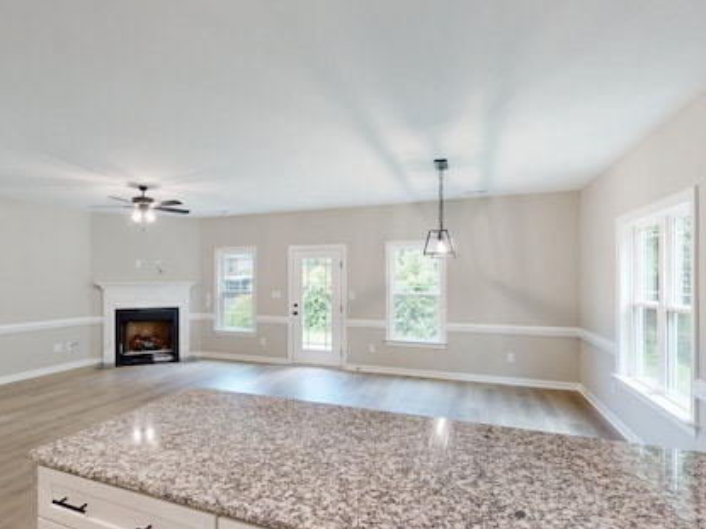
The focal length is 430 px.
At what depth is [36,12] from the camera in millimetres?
1701

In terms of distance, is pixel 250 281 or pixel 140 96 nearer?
pixel 140 96

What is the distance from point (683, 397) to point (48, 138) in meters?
5.12

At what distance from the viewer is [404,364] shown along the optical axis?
6503 millimetres

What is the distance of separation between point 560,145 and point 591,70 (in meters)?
1.43

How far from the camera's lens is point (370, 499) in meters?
1.01

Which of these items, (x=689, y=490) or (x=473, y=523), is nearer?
(x=473, y=523)

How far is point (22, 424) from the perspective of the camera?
376cm

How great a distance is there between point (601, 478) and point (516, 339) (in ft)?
17.0

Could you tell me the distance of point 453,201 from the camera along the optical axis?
252 inches

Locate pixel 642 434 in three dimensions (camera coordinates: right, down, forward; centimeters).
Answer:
(231, 140, 382)

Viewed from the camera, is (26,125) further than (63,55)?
Yes

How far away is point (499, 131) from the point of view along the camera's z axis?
346 cm

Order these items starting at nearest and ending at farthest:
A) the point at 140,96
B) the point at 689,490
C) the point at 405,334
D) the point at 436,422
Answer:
the point at 689,490, the point at 436,422, the point at 140,96, the point at 405,334

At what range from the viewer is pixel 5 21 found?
1.74m

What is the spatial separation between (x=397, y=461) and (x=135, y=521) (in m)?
0.73

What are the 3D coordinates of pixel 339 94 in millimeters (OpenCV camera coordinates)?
(-103, -1021, 2655)

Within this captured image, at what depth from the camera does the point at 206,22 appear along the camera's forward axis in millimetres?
1867

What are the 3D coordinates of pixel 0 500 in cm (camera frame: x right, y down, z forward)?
(-227, 153, 246)

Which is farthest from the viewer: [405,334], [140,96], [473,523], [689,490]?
[405,334]

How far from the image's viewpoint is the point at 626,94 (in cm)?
289

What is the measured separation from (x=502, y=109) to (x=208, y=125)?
2011 millimetres

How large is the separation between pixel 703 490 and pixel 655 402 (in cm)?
277
